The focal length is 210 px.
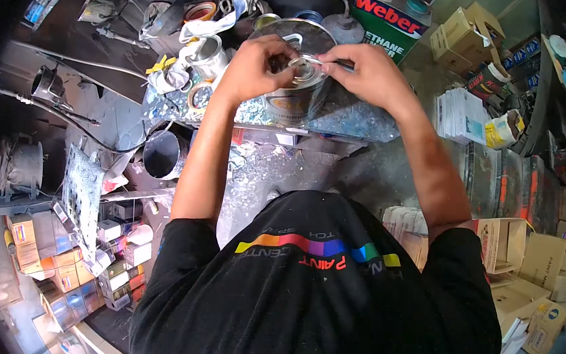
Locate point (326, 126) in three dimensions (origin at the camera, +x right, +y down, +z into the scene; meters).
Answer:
(0.108, -0.126, 0.504)

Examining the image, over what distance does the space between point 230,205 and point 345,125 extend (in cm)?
113.1

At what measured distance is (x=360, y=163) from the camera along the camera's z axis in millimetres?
1395

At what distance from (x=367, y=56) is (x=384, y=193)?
1341 mm

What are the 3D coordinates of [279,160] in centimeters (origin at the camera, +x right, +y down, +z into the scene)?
(-2.5, -11.0, 142.1)

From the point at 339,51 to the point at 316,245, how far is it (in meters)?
0.263

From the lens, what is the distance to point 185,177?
1.040 feet

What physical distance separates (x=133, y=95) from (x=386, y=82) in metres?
0.869

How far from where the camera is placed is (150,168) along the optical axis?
1.096 m

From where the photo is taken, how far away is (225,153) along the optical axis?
0.335m

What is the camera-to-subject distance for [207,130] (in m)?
0.301

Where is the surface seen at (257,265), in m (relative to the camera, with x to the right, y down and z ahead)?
(-0.029, 0.099, 0.220)

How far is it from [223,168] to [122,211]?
4.789 ft

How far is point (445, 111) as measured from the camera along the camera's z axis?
1211 millimetres

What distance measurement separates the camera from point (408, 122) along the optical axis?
220 millimetres

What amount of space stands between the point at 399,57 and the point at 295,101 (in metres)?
0.295

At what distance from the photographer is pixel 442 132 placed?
1.243 m

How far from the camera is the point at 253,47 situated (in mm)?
250
